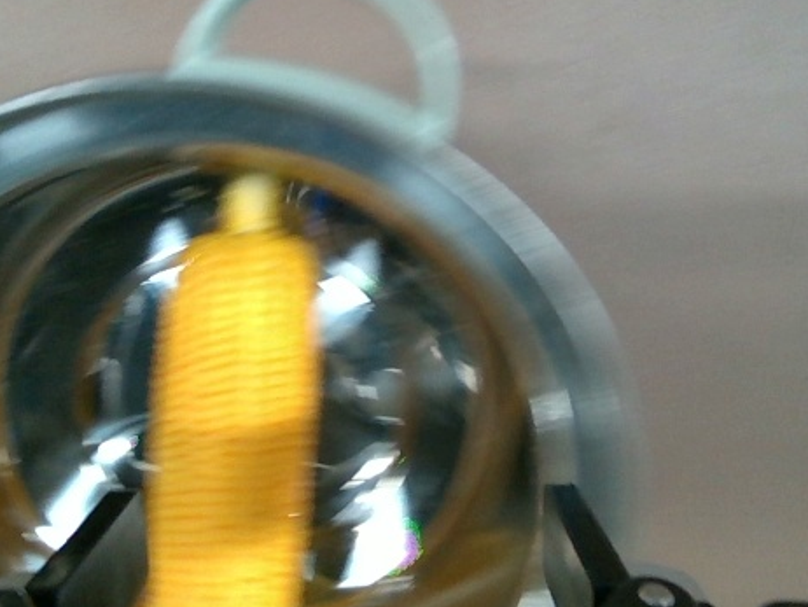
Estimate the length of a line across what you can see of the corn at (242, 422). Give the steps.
Physical size ~ 4.5 cm
Opposite edges: (153, 418), (316, 426)
Size in pixels = sqrt((316 - 153)**2 + (426 - 418)**2) = 163 px
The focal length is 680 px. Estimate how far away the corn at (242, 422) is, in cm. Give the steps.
Depth = focal length * physical size / size in pixels = 680 * 4.5 / 163 = 18.8 cm
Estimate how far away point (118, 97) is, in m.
0.161
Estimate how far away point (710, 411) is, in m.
0.327
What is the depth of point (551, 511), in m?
0.139
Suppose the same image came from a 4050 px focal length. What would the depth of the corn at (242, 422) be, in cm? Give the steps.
Depth = focal length * physical size / size in pixels = 4050 * 4.5 / 163 = 111.8 cm
